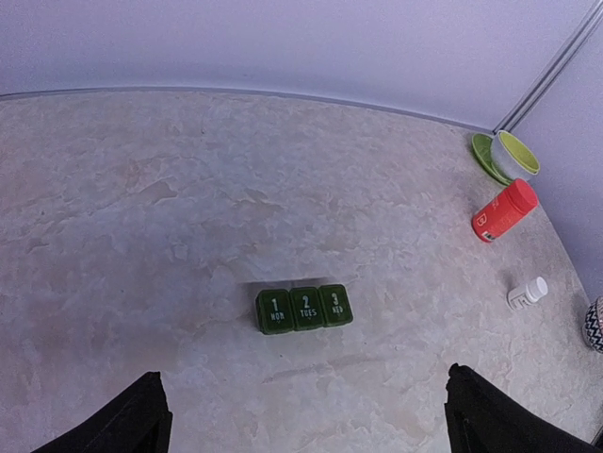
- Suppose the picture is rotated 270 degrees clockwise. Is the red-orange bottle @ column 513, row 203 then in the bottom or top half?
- top
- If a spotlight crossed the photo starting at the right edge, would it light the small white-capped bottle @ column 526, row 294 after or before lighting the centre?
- before
